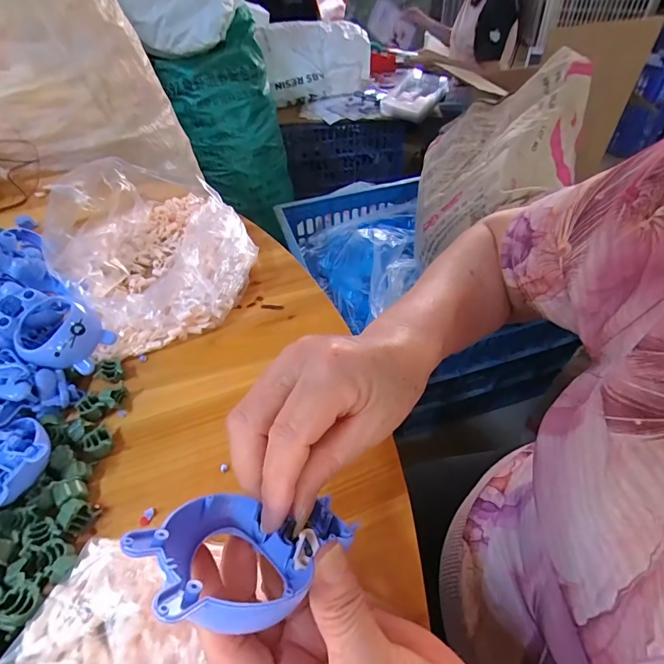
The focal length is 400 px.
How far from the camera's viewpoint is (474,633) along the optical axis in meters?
0.283

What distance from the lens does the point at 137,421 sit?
301mm

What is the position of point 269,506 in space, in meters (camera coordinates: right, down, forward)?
(-0.026, 0.073, 0.166)

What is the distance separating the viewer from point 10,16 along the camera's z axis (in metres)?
0.564

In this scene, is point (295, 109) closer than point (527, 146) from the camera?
No

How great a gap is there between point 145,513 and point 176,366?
0.123 m

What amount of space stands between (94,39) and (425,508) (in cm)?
84.7

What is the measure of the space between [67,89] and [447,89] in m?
1.417

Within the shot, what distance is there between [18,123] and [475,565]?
84.2 centimetres

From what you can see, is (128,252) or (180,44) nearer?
(128,252)

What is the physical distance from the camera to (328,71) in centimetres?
182.5

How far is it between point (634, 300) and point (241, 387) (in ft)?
0.868

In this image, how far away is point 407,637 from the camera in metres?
0.183

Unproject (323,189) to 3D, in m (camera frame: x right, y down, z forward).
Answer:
(-0.040, -0.705, 1.987)

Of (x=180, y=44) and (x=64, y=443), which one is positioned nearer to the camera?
(x=64, y=443)

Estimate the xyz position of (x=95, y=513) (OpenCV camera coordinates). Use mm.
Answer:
(-149, 114, 253)

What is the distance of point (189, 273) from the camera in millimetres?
366

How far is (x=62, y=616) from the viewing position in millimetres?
198

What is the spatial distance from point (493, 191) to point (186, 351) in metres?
0.671

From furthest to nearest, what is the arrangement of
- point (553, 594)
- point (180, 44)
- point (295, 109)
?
point (295, 109) > point (180, 44) > point (553, 594)

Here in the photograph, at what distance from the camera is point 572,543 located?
22.3cm

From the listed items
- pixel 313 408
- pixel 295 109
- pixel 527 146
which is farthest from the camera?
pixel 295 109

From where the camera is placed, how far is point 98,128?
2.220ft
